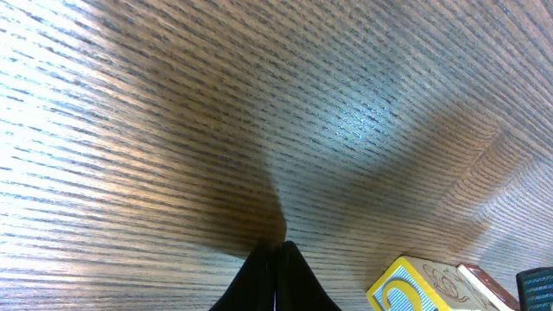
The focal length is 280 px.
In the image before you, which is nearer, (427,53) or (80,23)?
(80,23)

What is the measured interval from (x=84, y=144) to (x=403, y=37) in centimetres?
8.2

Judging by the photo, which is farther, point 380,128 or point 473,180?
point 473,180

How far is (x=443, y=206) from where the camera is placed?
0.12 metres

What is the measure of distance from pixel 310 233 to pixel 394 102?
0.174 ft

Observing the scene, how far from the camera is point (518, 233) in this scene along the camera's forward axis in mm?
165

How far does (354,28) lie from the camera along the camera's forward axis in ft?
0.22

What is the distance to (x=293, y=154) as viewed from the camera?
0.267ft

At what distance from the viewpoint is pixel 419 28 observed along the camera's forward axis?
0.07m

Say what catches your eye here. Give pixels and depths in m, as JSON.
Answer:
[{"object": "yellow-marked cube", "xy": [413, 284], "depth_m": 0.121}]

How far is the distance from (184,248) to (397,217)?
0.274ft

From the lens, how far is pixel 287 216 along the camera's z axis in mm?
94

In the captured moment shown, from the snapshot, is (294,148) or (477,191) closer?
(294,148)

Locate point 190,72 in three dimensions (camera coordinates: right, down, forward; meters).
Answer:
(-0.019, -0.018, 0.061)

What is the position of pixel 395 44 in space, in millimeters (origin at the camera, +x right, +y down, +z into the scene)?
(31, -30, 74)

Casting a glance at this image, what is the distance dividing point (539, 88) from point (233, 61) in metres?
0.11

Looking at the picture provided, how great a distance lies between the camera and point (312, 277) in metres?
0.07

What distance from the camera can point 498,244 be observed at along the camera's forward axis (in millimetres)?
163
